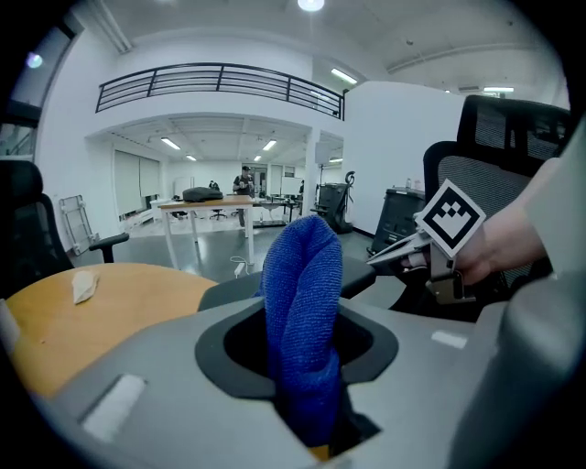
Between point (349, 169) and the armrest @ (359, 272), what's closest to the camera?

armrest @ (359, 272)

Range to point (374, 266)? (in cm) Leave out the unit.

20.6

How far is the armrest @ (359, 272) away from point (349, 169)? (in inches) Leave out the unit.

140.8

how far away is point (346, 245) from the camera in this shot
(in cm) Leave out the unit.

233.5

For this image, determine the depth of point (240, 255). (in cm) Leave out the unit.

180.3

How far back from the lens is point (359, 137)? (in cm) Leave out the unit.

270.5

